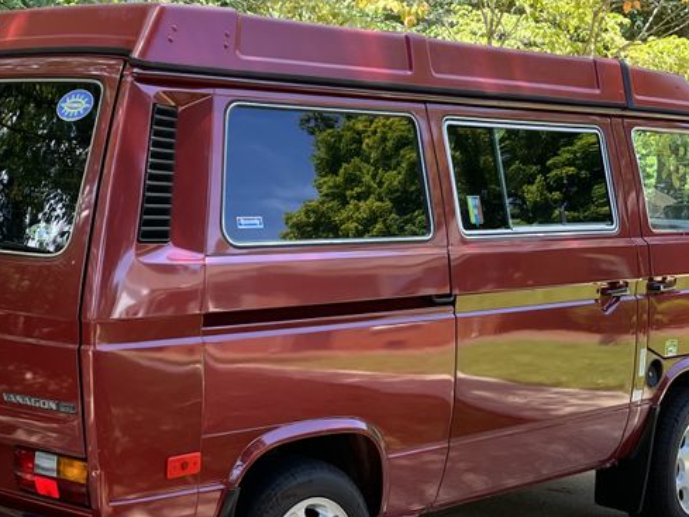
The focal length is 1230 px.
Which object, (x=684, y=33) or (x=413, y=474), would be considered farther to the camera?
(x=684, y=33)

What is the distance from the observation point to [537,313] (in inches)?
217

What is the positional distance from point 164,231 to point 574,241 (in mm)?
2403

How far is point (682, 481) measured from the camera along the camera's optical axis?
646cm

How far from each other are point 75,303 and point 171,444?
0.57m

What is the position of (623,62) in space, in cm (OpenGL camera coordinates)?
(143, 100, -646)

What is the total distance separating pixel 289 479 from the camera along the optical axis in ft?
14.5

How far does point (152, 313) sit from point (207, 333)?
0.25m

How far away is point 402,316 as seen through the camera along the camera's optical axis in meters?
4.87

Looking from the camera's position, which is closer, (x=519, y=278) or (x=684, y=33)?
(x=519, y=278)

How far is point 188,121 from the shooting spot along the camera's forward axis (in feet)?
13.8

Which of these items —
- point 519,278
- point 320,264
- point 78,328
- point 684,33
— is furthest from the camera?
point 684,33

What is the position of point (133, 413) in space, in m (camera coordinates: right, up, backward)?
(-0.68, -0.50, -3.89)

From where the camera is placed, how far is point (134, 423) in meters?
3.89

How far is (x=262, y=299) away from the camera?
4305 millimetres

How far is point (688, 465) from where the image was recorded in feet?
21.3

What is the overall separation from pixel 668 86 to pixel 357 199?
2.62 m

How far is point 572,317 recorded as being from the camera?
5.71m

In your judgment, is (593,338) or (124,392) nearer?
(124,392)

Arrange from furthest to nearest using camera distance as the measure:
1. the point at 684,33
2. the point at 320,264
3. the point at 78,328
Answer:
the point at 684,33, the point at 320,264, the point at 78,328

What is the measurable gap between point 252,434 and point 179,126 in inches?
43.1

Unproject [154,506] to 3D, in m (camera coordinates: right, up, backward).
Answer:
(-0.62, -0.81, -3.97)

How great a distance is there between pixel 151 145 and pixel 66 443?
3.34 feet
